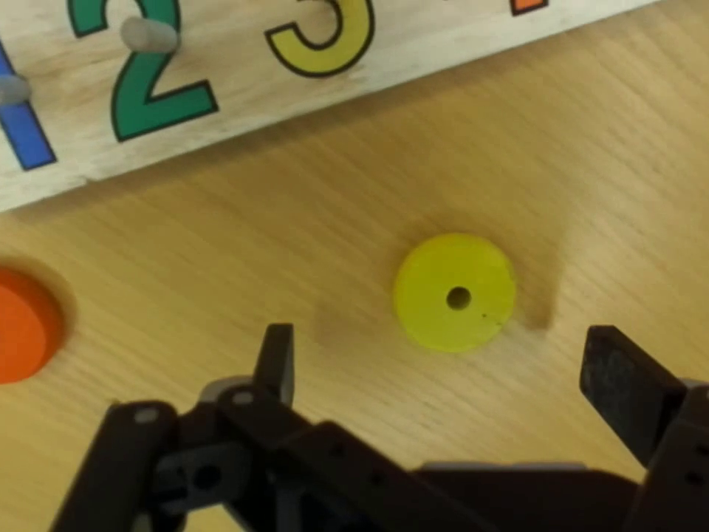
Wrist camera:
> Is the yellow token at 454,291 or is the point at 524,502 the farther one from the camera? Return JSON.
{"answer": "yellow token at 454,291"}
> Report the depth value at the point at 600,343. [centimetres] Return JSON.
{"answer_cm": 15.1}
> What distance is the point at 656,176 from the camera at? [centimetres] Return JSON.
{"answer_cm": 16.3}
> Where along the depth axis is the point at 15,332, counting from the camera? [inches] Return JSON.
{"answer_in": 6.3}
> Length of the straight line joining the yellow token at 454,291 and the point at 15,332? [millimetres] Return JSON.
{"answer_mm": 132}
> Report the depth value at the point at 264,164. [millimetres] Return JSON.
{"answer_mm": 156}
